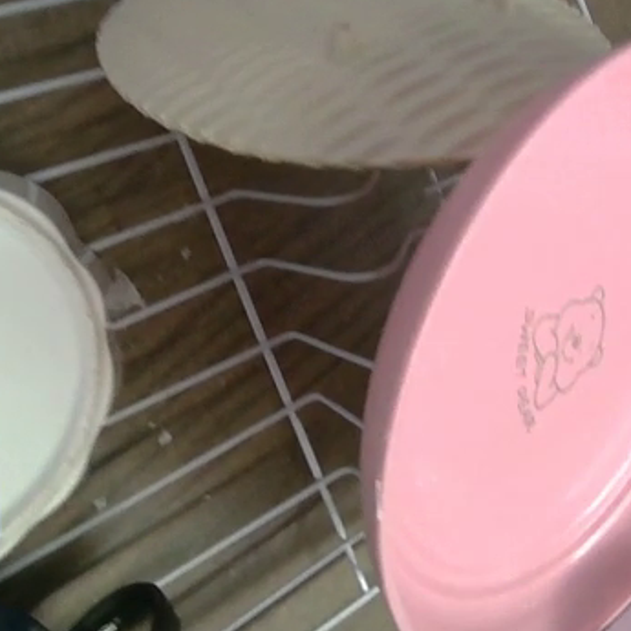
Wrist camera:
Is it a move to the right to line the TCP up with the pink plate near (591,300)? yep
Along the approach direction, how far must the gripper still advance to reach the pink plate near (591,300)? To be level with the pink plate near (591,300), the gripper must still advance 0.127 m.
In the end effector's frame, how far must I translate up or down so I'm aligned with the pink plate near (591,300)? In the gripper's own frame, the vertical correction needed to align with the pink plate near (591,300) is 0.049 m down.
